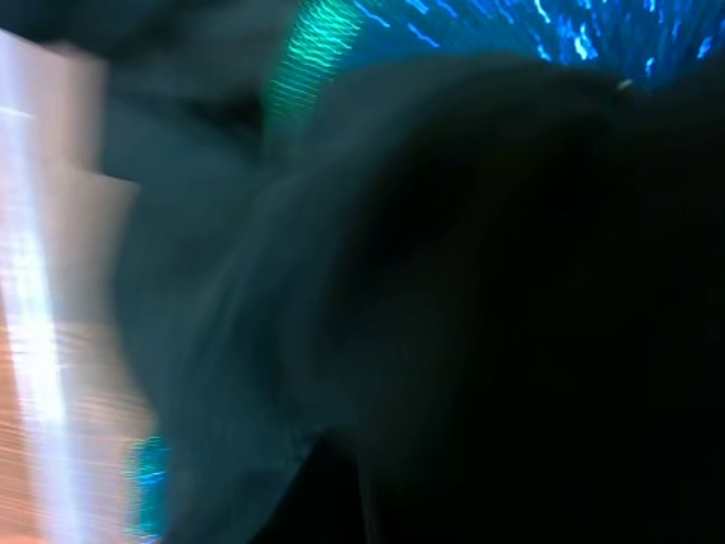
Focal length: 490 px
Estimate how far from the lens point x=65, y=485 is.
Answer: 34.4 centimeters
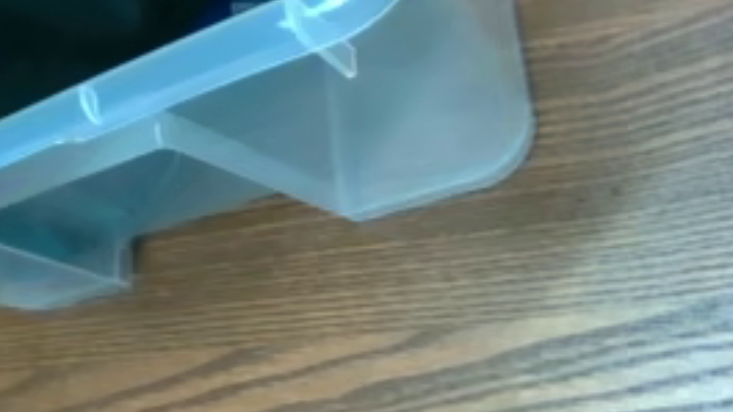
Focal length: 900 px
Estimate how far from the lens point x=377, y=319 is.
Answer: 30.7 centimeters
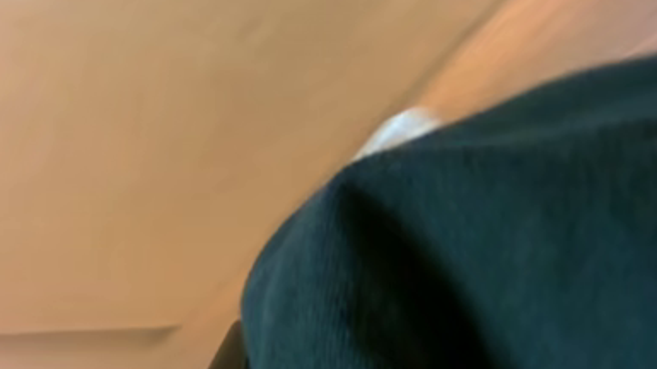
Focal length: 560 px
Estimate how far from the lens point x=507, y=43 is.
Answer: 54.3 centimeters
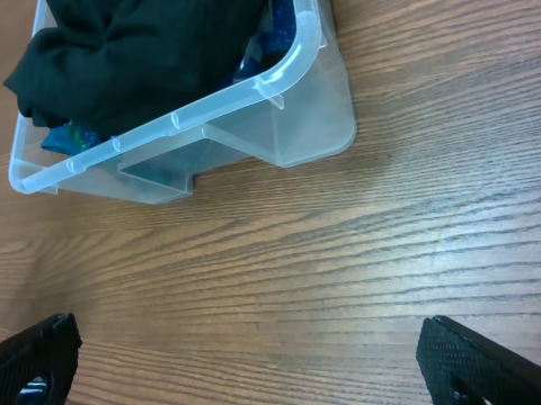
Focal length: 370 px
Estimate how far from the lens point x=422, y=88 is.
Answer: 28.0 centimeters
